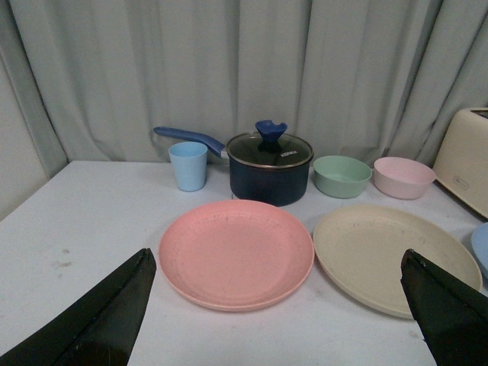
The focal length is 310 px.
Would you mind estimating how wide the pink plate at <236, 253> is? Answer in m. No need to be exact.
Approximately 0.22 m.
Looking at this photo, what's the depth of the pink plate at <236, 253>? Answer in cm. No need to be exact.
Approximately 46 cm.
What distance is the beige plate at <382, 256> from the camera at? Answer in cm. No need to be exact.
Approximately 46 cm.
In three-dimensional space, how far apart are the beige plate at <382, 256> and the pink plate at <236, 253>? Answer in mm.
Approximately 222 mm.
